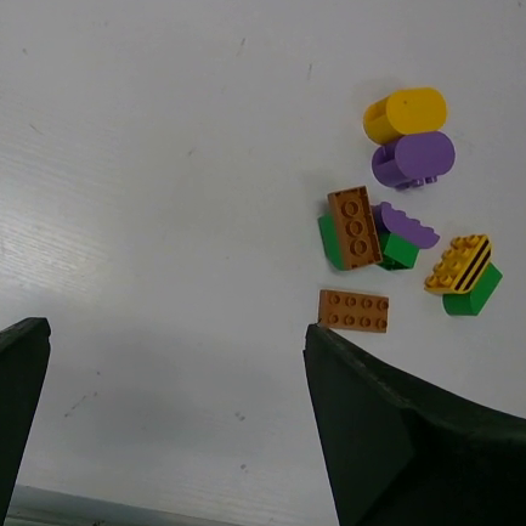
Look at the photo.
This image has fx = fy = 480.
Distance of the orange-brown lego at (356, 311) from the gripper fingertips?
(A) 294mm
(B) 149mm
(C) 579mm
=> A
What is the separation between the fingertips and the green brick at (469, 304)?
(A) 361mm
(B) 167mm
=> A
